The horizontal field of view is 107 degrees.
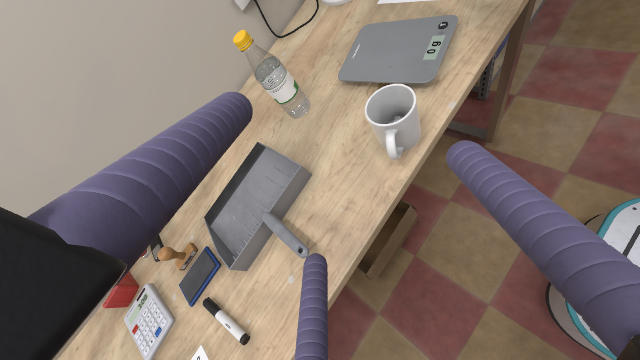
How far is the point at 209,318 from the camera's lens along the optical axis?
0.495 meters

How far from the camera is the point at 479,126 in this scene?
124.9 cm

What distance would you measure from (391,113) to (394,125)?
0.098 metres

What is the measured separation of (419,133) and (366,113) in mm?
106

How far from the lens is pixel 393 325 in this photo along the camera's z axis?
109.2 centimetres

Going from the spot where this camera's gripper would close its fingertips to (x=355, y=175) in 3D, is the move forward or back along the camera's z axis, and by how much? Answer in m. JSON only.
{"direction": "forward", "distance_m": 0.325}

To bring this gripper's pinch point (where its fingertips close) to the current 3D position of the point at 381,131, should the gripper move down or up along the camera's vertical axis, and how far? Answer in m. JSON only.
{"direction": "up", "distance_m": 0.079}

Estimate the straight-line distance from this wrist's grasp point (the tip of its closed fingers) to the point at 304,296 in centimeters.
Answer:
7.1

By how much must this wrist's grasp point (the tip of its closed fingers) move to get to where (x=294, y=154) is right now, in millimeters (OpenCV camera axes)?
(-70, -61, 419)

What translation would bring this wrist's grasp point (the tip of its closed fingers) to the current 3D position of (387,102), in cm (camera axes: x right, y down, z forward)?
(10.9, -13.8, 28.2)

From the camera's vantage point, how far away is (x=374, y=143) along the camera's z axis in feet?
1.552

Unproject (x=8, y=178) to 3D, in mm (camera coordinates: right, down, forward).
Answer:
(-670, -3, 514)

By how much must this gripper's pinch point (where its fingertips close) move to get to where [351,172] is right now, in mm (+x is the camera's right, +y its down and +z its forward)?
(52, -16, 331)

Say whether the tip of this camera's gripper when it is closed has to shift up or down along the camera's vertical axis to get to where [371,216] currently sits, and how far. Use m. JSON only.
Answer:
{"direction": "down", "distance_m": 0.063}

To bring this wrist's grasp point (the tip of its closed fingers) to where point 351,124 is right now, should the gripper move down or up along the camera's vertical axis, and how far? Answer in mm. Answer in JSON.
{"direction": "up", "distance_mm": 121}

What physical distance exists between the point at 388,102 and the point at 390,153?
0.355 ft

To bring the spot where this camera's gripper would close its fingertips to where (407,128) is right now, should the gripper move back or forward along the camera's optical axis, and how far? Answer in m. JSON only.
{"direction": "forward", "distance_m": 0.237}

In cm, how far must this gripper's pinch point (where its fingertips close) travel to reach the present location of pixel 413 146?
33.9

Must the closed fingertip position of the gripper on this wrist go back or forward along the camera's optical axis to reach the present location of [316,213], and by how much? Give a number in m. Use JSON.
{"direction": "forward", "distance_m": 0.332}

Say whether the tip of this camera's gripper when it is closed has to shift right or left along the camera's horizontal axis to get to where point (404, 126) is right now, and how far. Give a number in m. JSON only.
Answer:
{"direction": "right", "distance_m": 0.121}
